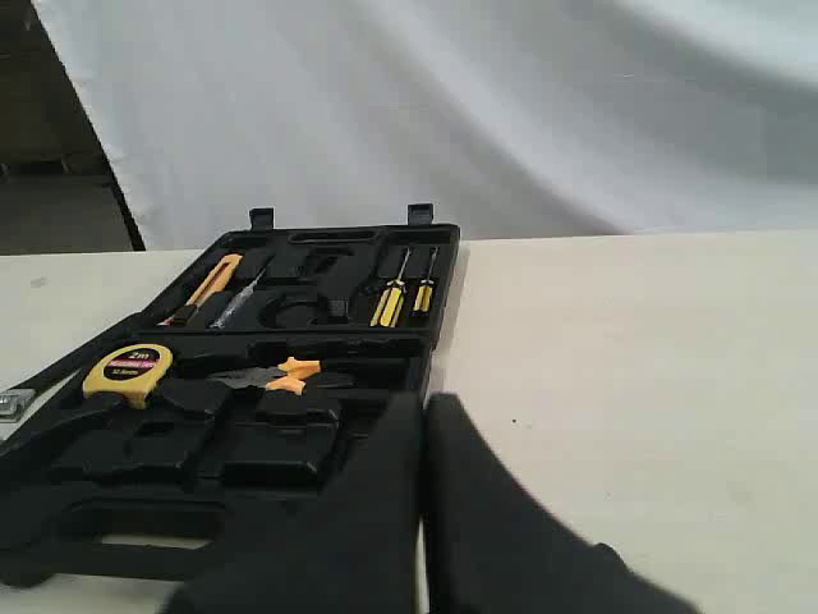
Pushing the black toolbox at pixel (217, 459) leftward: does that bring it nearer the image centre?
No

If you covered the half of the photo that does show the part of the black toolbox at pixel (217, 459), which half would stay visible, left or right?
Right

